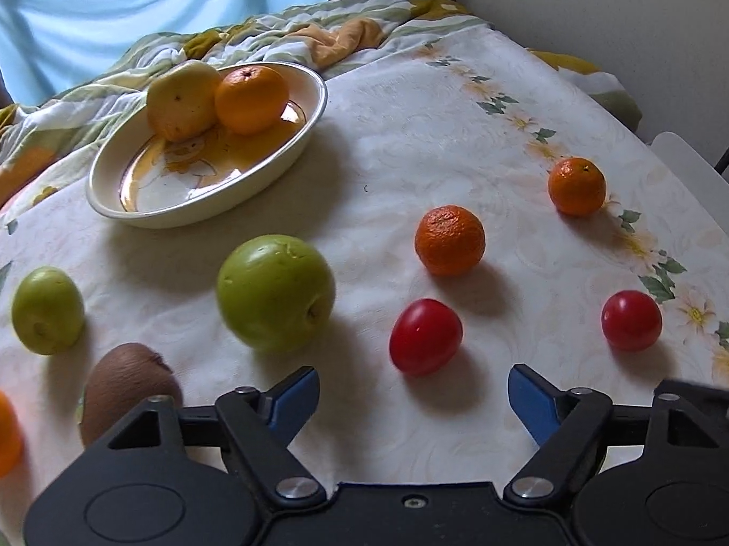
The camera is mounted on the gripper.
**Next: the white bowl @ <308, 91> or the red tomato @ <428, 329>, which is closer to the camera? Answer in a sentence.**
Of the two, the white bowl @ <308, 91> and the red tomato @ <428, 329>, the one nearest the camera is the red tomato.

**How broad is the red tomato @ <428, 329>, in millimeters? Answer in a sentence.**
The real-world width of the red tomato @ <428, 329> is close to 28 millimeters.

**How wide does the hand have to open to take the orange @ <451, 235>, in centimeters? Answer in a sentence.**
In reality, the orange @ <451, 235> is 3.4 centimeters wide.

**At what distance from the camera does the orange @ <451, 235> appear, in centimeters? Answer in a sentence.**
The camera is separated from the orange @ <451, 235> by 18.7 centimeters.

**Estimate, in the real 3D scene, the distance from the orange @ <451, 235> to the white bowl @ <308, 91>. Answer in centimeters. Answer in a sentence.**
The 3D distance between the orange @ <451, 235> and the white bowl @ <308, 91> comes to 17.9 centimeters.

